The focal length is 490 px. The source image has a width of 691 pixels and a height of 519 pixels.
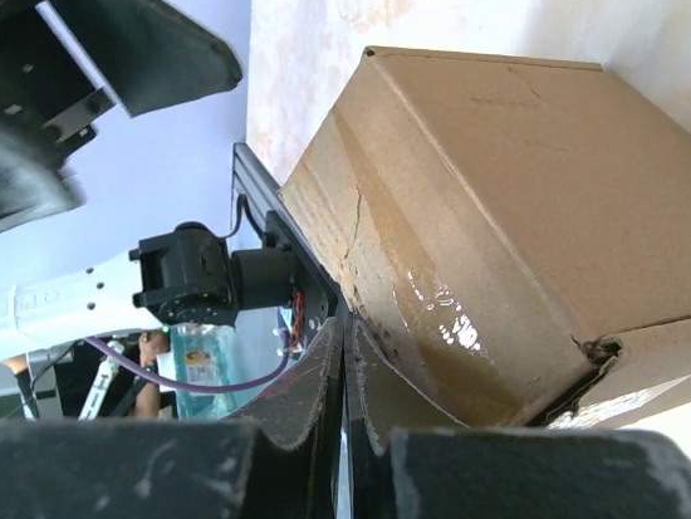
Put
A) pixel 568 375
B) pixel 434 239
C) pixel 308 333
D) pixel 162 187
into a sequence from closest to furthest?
1. pixel 568 375
2. pixel 434 239
3. pixel 308 333
4. pixel 162 187

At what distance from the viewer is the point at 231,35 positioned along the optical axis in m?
0.665

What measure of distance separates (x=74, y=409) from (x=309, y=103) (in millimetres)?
724

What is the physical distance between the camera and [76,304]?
42.9 cm

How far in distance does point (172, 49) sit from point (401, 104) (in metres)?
0.090

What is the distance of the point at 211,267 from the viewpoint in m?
0.454

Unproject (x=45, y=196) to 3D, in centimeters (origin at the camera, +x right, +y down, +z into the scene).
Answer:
(-8.0, -1.7, 13.3)

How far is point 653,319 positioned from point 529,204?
0.034 m

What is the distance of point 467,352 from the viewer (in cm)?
10.6

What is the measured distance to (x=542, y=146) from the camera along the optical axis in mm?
128

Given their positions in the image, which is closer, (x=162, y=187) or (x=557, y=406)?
(x=557, y=406)

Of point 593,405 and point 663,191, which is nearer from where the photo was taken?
point 593,405

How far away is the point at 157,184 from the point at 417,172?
2.256ft

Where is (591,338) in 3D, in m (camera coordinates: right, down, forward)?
(0.043, 0.014, 0.085)

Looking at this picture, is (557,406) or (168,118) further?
(168,118)

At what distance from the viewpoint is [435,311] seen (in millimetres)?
115

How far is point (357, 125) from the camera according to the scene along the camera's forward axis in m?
0.142

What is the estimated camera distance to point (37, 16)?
0.637 ft

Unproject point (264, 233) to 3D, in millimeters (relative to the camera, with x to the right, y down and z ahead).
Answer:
(-95, -31, 585)

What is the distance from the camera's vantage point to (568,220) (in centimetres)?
10.7

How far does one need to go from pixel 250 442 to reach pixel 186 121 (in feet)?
2.407

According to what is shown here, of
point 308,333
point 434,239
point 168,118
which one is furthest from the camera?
point 168,118

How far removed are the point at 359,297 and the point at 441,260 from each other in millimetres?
34
